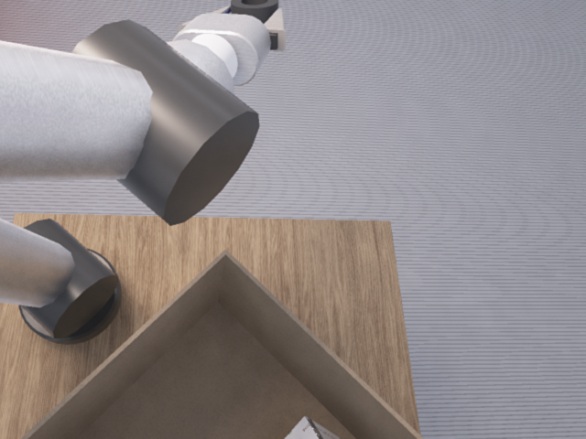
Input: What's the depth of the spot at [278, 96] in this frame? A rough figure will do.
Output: 171cm
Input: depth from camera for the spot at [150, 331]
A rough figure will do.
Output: 53cm
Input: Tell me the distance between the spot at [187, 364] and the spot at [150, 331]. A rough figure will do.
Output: 19cm
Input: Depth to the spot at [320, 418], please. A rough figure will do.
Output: 71cm
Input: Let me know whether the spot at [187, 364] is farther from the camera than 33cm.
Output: Yes
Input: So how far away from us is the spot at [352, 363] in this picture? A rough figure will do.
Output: 75cm
